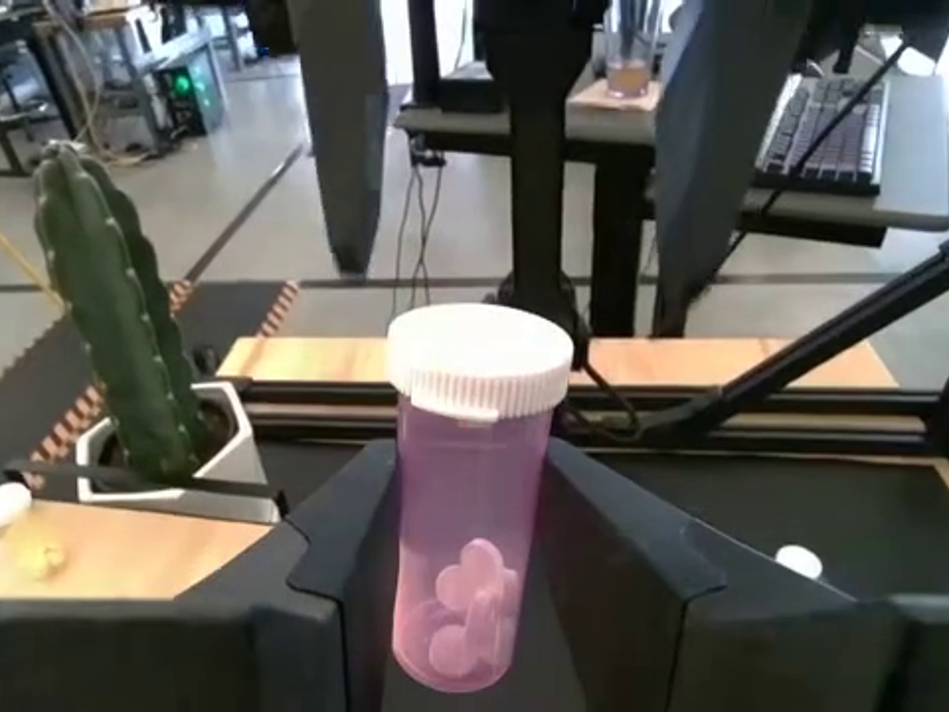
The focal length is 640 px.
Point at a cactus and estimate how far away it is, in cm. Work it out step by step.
Pixel: (99, 250)
Edges: (77, 330), (167, 293)
Apparent size = √((167 - 77)² + (330 - 293)²) = 97 px
Physical size ≈ 6.2 cm
Depth = focal length · physical size / apparent size = 640 · 6.2 / 97 = 40.9 cm
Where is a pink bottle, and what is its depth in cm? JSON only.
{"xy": [477, 355], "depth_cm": 8.9}
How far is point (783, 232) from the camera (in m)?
0.847
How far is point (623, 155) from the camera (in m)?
0.898
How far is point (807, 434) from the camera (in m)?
0.579
